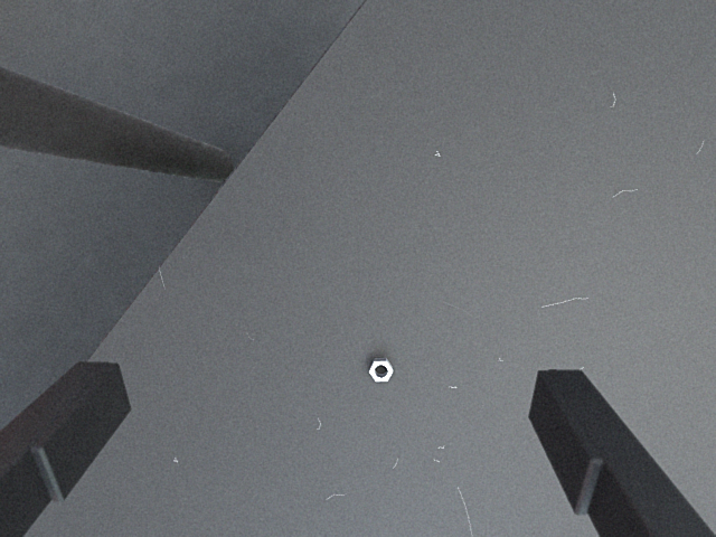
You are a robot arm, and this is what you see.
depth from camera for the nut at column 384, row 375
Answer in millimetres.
It's about 331 mm away.
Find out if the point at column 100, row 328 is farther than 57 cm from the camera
Yes.
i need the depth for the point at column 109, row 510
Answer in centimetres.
It's about 36.6 cm away.
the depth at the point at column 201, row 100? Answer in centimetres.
The camera is 110.0 cm from the point at column 201, row 100.
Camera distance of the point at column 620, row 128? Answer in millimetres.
300 mm from the camera.
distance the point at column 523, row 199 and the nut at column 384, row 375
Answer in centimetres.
Straight line: 17.2 cm.
